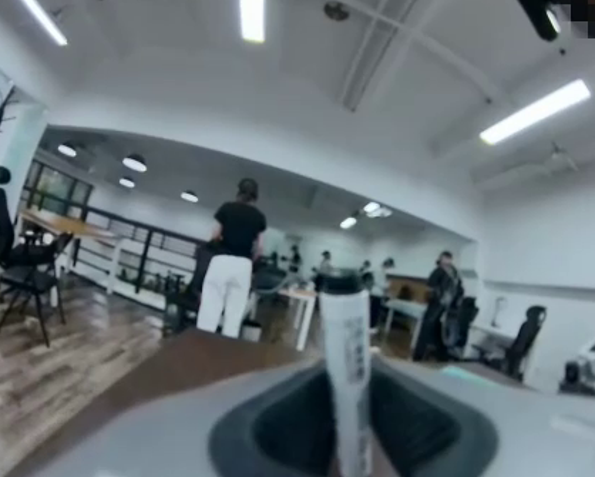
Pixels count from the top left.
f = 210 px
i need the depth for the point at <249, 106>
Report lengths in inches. about 105.5 in
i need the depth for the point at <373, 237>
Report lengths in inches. about 189.2 in
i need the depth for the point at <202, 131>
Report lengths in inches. about 102.3 in
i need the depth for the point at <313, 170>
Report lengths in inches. about 103.5 in
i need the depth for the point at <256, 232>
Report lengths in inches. about 68.1 in
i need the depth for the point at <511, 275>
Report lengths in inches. about 80.7 in
